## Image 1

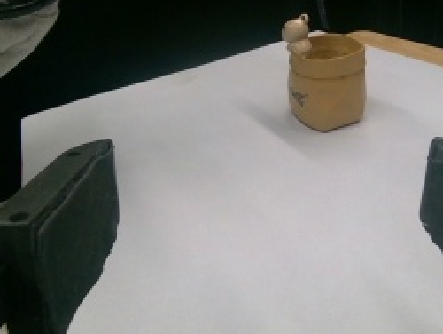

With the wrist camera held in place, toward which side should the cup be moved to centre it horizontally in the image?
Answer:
Left.
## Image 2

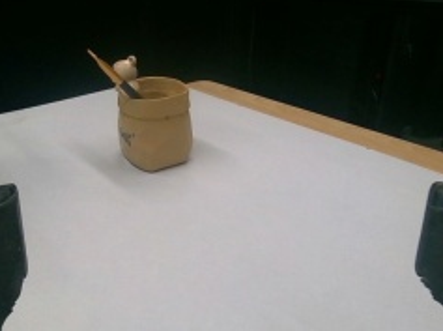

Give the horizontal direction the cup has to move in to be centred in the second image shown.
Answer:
Right.
